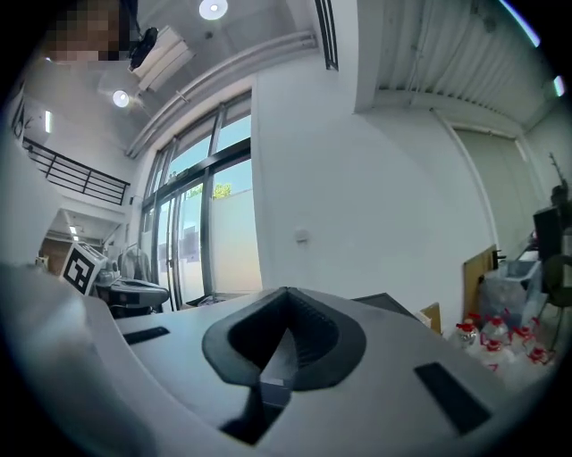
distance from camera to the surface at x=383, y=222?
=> The surface at x=383, y=222 sits about 2.9 feet away.
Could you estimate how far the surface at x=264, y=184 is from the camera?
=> It's 4.0 feet away.
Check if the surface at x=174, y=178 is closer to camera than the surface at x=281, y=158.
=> no
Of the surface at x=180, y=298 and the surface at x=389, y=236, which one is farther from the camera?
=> The surface at x=180, y=298, it's more distant.
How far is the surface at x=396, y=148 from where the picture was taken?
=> Depth: 3.1 feet.
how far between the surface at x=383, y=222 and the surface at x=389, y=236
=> It's about 0.4 feet.
